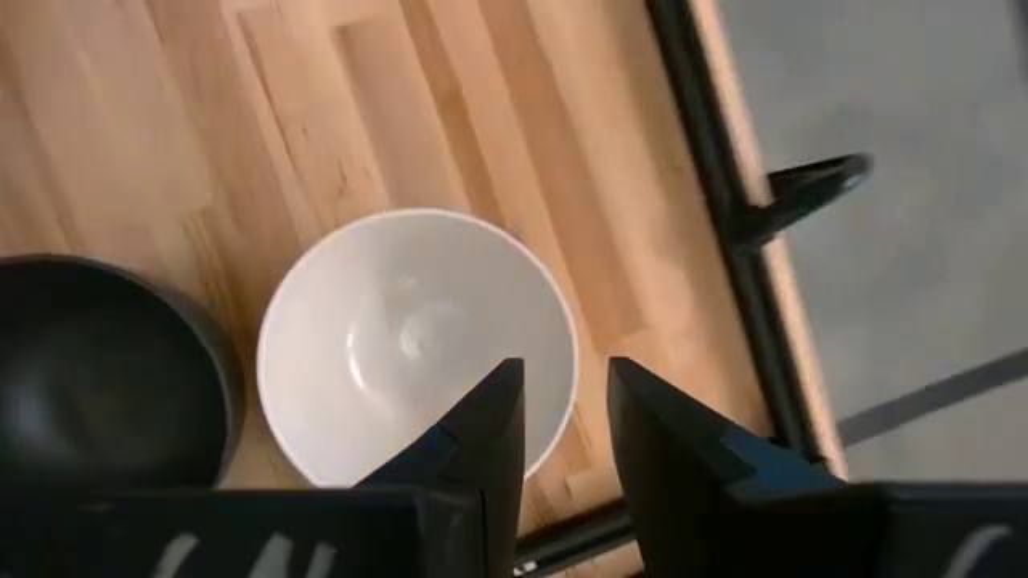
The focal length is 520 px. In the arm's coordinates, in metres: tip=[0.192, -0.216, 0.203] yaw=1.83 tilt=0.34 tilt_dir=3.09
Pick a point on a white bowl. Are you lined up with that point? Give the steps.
White bowl: at (415, 347)
Spot straight below the gripper: (507, 310)
Gap right in the image ≈ -0.054 m
Gap up in the image ≈ -0.026 m
Image right, in the arm's axes = (cos(yaw), sin(yaw)) = (cos(1.83), sin(1.83)) = (-0.256, 0.967)
Image up, in the arm's axes = (-sin(yaw), cos(yaw)) = (-0.967, -0.256)
Move = gap right × image right + gap up × image up = -0.054 × (-0.256, 0.967) + (-0.026) × (-0.967, -0.256) = (0.039, -0.046) m
New position = tip + move = (0.192, -0.216) + (0.039, -0.046) = (0.231, -0.262) m
Distance to move = √(0.039² + (-0.046)²) = 0.060 m
Lined up (within 0.02 m)? 0.060 ≥ 0.02, so no
